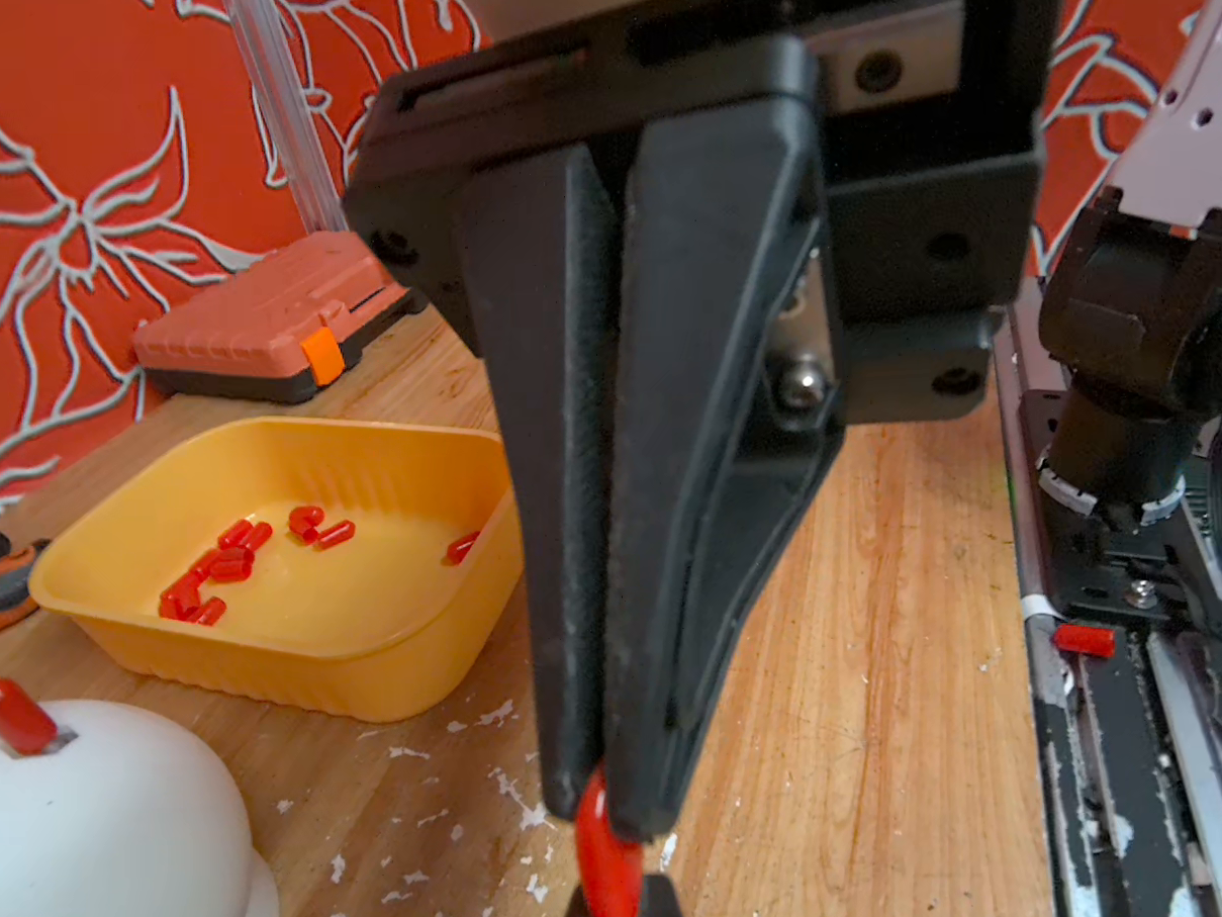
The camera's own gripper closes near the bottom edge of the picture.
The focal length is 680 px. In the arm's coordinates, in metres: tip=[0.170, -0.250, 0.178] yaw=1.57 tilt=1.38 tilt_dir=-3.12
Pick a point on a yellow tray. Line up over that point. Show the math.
Yellow tray: at (368, 593)
Where the gripper would land: (620, 911)
Gap right in the image ≈ -0.171 m
Gap up in the image ≈ 0.253 m
Image right, in the arm's axes = (cos(yaw), sin(yaw)) = (cos(1.57), sin(1.57)) = (0.001, 1.000)
Image up, in the arm's axes = (-sin(yaw), cos(yaw)) = (-1.000, 0.001)
Move = gap right · image right + gap up · image up = -0.171 · (0.001, 1.000) + 0.253 · (-1.000, 0.001) = (-0.253, -0.171) m
Goal = tip + move = (0.170, -0.250) + (-0.253, -0.171) = (-0.083, -0.421) m
Length of the move = √((-0.253)² + (-0.171)²) = 0.305 m
Already lined up (within 0.02 m)? 0.305 ≥ 0.02, so no
